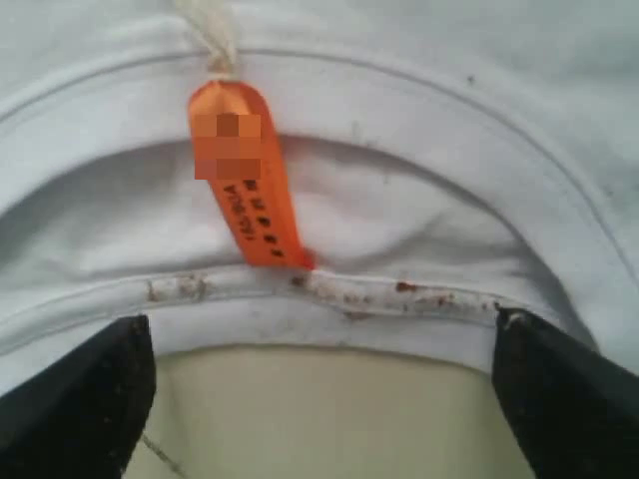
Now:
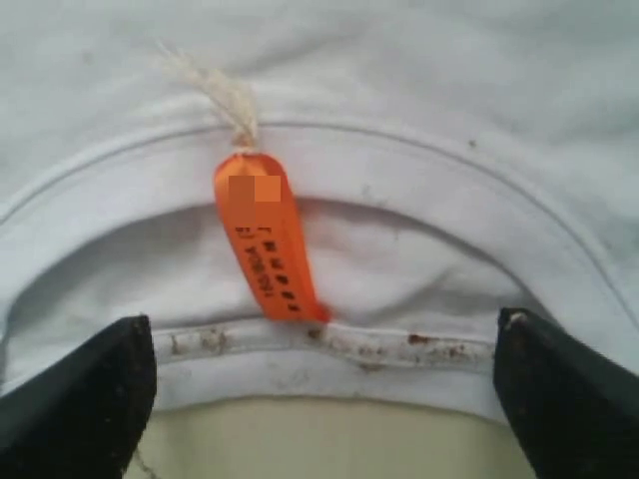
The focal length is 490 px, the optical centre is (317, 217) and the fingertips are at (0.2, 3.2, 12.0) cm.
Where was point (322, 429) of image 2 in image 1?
[307, 378]
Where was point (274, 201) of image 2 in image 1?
[254, 136]
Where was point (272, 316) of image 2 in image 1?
[254, 262]
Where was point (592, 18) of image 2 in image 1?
out of view
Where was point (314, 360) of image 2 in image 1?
[298, 308]
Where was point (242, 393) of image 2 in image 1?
[224, 342]
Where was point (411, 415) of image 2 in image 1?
[398, 365]
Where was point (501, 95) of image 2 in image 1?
[503, 26]
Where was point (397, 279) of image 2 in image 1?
[386, 225]
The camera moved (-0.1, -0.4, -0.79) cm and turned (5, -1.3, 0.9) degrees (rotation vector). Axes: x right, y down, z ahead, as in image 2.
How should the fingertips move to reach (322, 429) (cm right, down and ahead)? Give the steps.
Match in image 1: (307, 378)
Lens distortion: small
Corrected for the turn = (307, 378) rotated by (-5, 1.3, -0.9) degrees = (321, 427)
Disparity in y = 427 - 429 = -2 px, too small to triangulate
Depth by eye: about 14.5 cm
Right of the camera = (x - centre x) * depth / focal length = (322 - 317) * 14.5 / 490 = 0.1 cm
Down from the camera = (y - centre y) * depth / focal length = (429 - 217) * 14.5 / 490 = 6.3 cm
Offset = (right, down, depth) - fingertips = (0.1, 6.3, 14.5) - (0.2, 3.2, 12.0) = (-0.1, 3.1, 2.5) cm
Between the fingers? no
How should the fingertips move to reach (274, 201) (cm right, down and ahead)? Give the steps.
Match in image 1: (254, 136)
Lens distortion: small
Corrected for the turn = (254, 136) rotated by (-5, 1.3, -0.9) degrees = (265, 180)
Disparity in y = 180 - 201 = -21 px
Pixels from centre = 180 - 217 = -37 px
Depth = (focal length * move down - pixels from centre * move ahead) / disparity = (490 * (-0.4) - (-37) * (-0.79)) / (-21) = (-196 - 29.23) / (-21) = -225.23 / (-21) = 10.7 cm
Right of the camera = (x - centre x) * depth / focal length = (274 - 317) * 10.7 / 490 = -0.9 cm
Down from the camera = (y - centre y) * depth / focal length = (201 - 217) * 10.7 / 490 = -0.3 cm
Offset = (right, down, depth) - fingertips = (-0.9, -0.3, 10.7) - (0.2, 3.2, 12.0) = (-1.1, -3.5, -1.3) cm
Between the fingers? no
